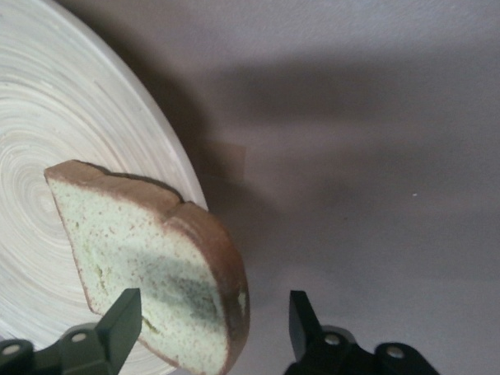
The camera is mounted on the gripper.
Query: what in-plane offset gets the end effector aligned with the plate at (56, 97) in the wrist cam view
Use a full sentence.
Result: The in-plane displacement between the gripper axis and the plate amounts to 9.6 cm to the left and 10.9 cm up.
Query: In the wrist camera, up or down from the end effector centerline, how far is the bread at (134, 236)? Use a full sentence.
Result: Seen from the wrist camera, the bread sits off the gripper axis vertically, at 3.6 cm up.
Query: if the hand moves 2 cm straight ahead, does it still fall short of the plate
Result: yes
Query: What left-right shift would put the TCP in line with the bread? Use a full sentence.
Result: The sideways correction needed to align the end effector with the bread is 4.0 cm to the left.
